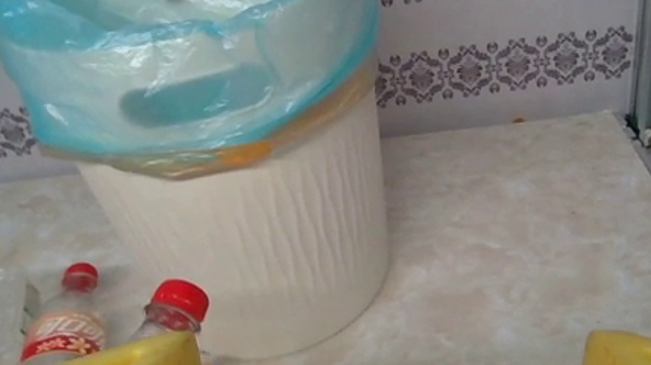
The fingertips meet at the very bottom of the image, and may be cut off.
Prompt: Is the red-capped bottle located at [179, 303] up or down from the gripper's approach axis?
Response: down

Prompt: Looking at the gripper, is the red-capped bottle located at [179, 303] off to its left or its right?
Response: left

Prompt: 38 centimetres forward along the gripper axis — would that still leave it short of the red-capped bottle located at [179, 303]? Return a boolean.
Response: false

